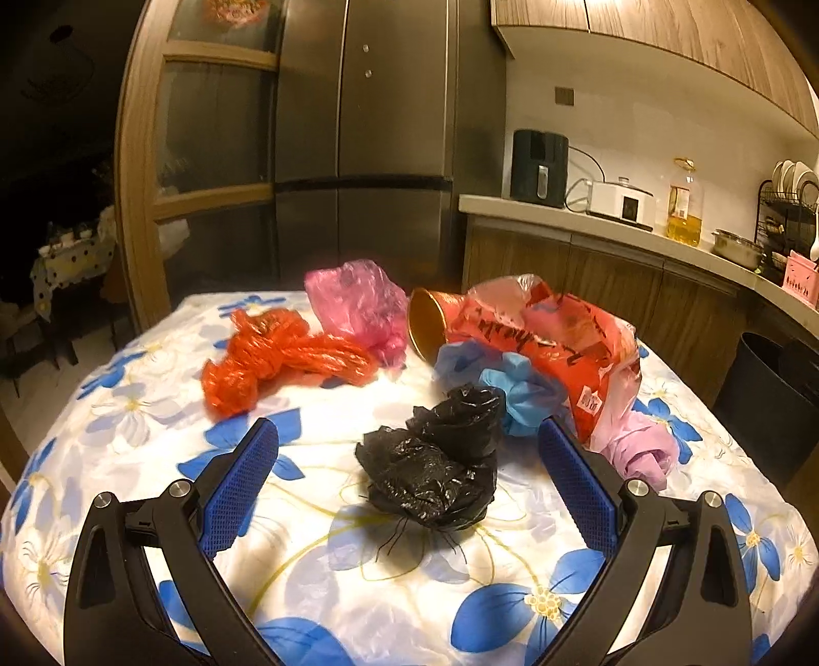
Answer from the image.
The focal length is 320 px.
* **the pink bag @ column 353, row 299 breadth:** 0.109 metres
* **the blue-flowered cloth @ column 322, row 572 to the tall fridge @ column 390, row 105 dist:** 0.975 metres
